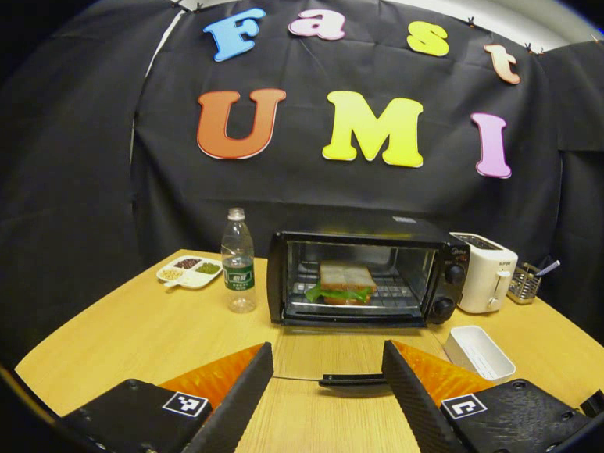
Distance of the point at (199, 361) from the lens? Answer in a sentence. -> I'd estimate 29.5 cm.
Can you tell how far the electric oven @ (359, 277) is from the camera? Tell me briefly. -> Around 42.8 cm.
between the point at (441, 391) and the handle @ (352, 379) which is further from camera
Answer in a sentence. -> I'd go with the handle @ (352, 379).
